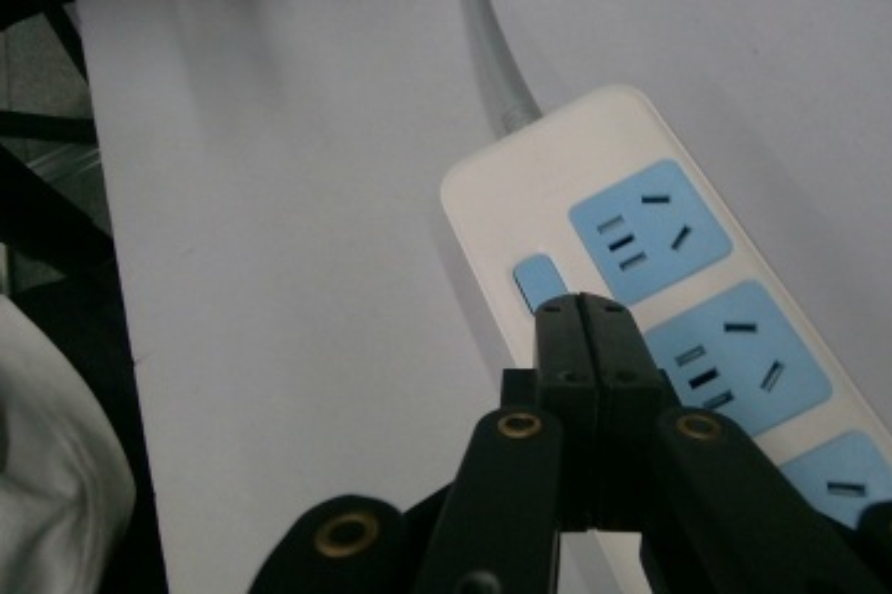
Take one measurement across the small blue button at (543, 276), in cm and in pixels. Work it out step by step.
True span ≈ 1.2 cm
Edges: (518, 291), (557, 268)
Span in pixels = √((557 − 518)² + (291 − 268)²) = 45 px
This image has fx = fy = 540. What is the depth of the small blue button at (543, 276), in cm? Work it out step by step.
Depth = focal length × true span ÷ span in pixels = 540 × 1.2 ÷ 45 = 14.4 cm
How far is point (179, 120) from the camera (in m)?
0.24
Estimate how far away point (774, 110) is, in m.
0.18
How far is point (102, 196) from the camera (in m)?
1.22
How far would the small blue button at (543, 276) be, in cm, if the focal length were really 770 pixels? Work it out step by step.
Depth = focal length × true span ÷ span in pixels = 770 × 1.2 ÷ 45 = 20.5 cm
